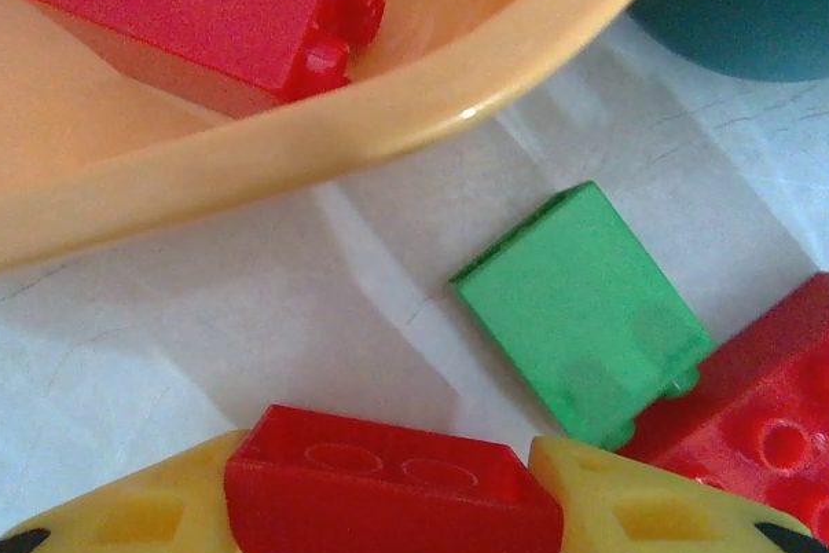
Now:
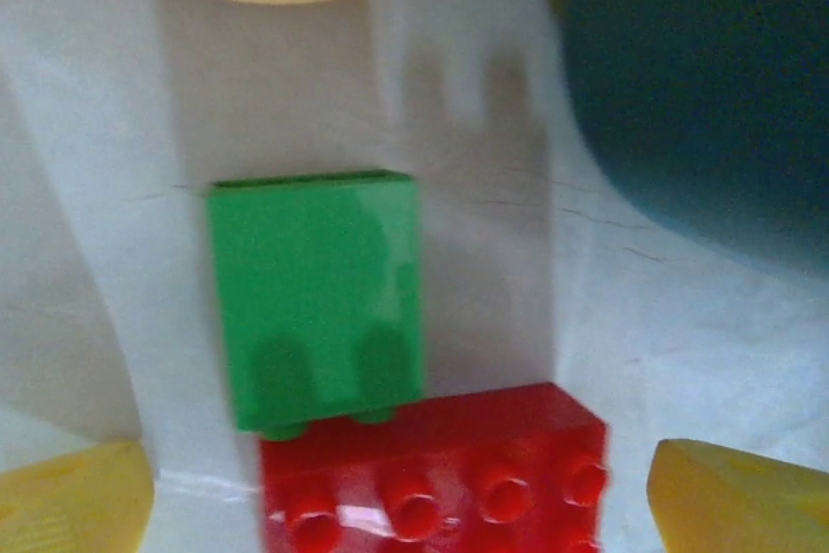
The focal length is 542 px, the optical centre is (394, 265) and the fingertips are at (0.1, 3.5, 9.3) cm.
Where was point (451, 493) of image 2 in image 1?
[802, 411]
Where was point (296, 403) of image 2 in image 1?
[614, 409]
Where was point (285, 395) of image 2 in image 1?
[603, 406]
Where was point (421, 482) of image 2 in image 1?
[767, 415]
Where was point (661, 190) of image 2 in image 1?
[794, 51]
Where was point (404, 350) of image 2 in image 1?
[675, 318]
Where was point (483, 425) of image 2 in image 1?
[785, 341]
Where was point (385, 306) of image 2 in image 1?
[634, 292]
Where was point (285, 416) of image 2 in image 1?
[611, 423]
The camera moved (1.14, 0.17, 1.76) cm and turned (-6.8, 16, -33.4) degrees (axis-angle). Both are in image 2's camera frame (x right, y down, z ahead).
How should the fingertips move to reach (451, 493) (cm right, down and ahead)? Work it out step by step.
Match in image 1: (802, 411)
Lens distortion: too large to triangulate
Depth ≈ 9.1 cm
Right of the camera = (x − centre x) × depth ÷ focal length = (451 − 394) × 9.1 ÷ 542 = 1.0 cm
Down from the camera = (y − centre y) × depth ÷ focal length = (493 − 265) × 9.1 ÷ 542 = 3.8 cm
From the fingertips = (right, down, depth) − fingertips = (1.0, 3.8, 9.1) − (0.1, 3.5, 9.3) = (0.9, 0.3, -0.2) cm
Between the fingers? yes
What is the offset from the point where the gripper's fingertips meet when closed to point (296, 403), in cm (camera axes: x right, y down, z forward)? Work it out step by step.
Match in image 1: (614, 409)
Lens distortion: small
With the camera's turn undone = (614, 409) rotated by (6.8, -16, 33.4) degrees = (369, 388)
Parallax in x = 369 − 296 = 73 px
Pixels from centre = 369 − 394 = -25 px
Depth = (focal length × move right − pixels from centre × move ahead) ÷ parallax = (542 × 1.14 − (-25) × 1.76) ÷ 73 = (617.88 − (-44)) ÷ 73 = 661.88 ÷ 73 = 9.1 cm
Right of the camera = (x − centre x) × depth ÷ focal length = (296 − 394) × 9.1 ÷ 542 = -1.6 cm
Down from the camera = (y − centre y) × depth ÷ focal length = (403 − 265) × 9.1 ÷ 542 = 2.3 cm
From the fingertips = (right, down, depth) − fingertips = (-1.6, 2.3, 9.1) − (0.1, 3.5, 9.3) = (-1.7, -1.2, -0.2) cm
Between the fingers? maybe
